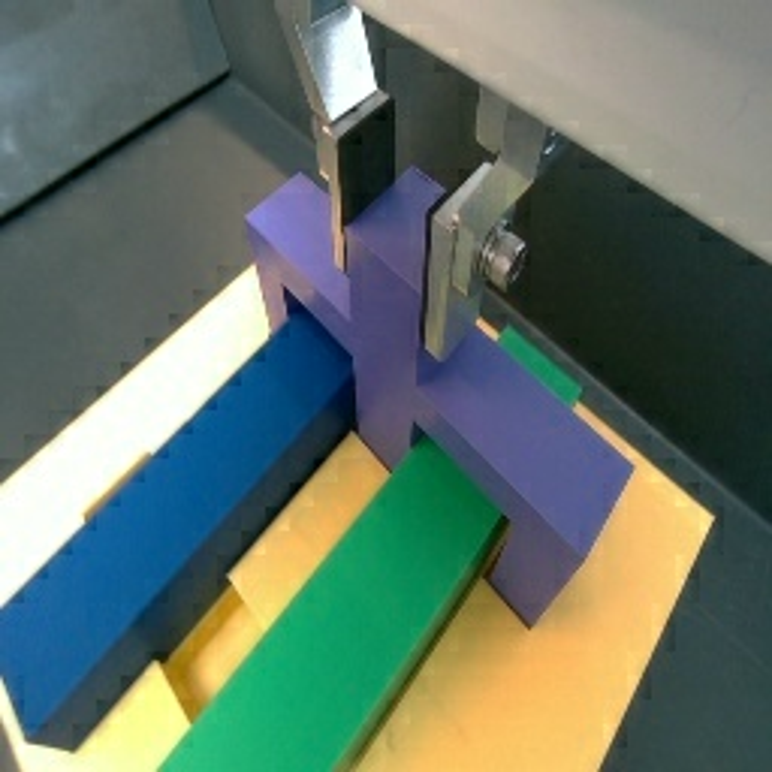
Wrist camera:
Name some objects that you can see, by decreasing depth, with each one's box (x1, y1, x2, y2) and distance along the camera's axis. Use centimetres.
- light wooden board: [0, 268, 268, 606]; 20.4 cm
- light wooden board: [163, 588, 265, 721]; 19.7 cm
- green block: [498, 326, 582, 407]; 19.5 cm
- light wooden board: [229, 434, 389, 630]; 19.0 cm
- light wooden board: [359, 407, 712, 772]; 16.6 cm
- blue block: [0, 311, 353, 751]; 16.0 cm
- green block: [163, 440, 504, 772]; 14.3 cm

